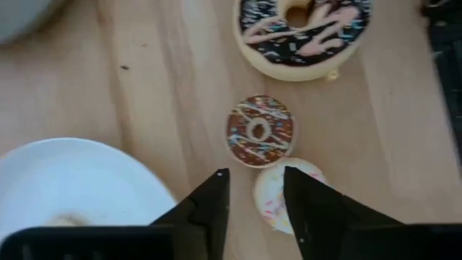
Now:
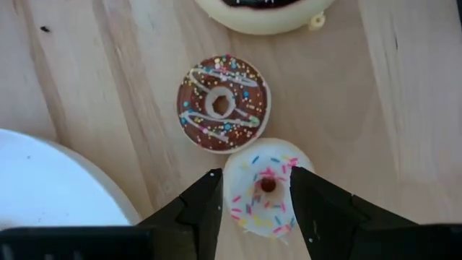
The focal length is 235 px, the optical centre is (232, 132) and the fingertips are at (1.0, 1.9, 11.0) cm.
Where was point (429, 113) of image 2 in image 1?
[416, 145]
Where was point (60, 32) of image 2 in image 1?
[135, 70]
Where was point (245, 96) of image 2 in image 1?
[279, 126]
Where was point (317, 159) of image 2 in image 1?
[331, 175]
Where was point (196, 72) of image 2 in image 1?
[243, 106]
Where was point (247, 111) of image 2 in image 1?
[280, 137]
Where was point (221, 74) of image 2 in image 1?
[261, 109]
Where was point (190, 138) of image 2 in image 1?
[234, 155]
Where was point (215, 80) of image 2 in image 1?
[256, 113]
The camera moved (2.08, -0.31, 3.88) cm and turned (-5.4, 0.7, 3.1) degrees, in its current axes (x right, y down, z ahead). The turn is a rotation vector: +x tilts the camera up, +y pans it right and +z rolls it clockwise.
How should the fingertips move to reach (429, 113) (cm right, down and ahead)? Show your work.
Match in image 1: (416, 145)
Lens distortion: small
Without the rotation = (416, 145) rotated by (5.4, -0.7, -3.1) degrees = (411, 113)
Parallax in x = 411 − 429 = -18 px
Pixels from centre = 411 − 232 = 179 px
Depth = (focal length × move right − pixels from centre × move ahead) ÷ parallax = (235 × 2.08 − 179 × 3.88) ÷ (-18) = (488.8 − 694.52) ÷ (-18) = -205.72 ÷ (-18) = 11.4 cm
Right of the camera = (x − centre x) × depth ÷ focal length = (429 − 232) × 11.4 ÷ 235 = 9.6 cm
Down from the camera = (y − centre y) × depth ÷ focal length = (113 − 132) × 11.4 ÷ 235 = -0.9 cm
Offset = (right, down, depth) − fingertips = (9.6, -0.9, 11.4) − (1.0, 1.9, 11.0) = (8.6, -2.8, 0.4) cm
Would the fingertips close on that exact spot? no
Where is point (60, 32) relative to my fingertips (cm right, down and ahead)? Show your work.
Match in image 1: (135, 70)
Lens distortion: small
Without the rotation = (135, 70) rotated by (5.4, -0.7, -3.1) degrees = (125, 51)
Parallax in x = 125 − 60 = 65 px
Pixels from centre = 125 − 232 = -107 px
Depth = (focal length × move right − pixels from centre × move ahead) ÷ parallax = (235 × 2.08 − (-107) × 3.88) ÷ 65 = (488.8 − (-415.16)) ÷ 65 = 903.96 ÷ 65 = 13.9 cm
Right of the camera ≈ -10.4 cm
Down from the camera ≈ -6.0 cm
Offset = (right, down, depth) − fingertips = (-10.4, -6.0, 13.9) − (1.0, 1.9, 11.0) = (-11.4, -7.9, 2.9) cm
Would the fingertips close on that exact spot? no
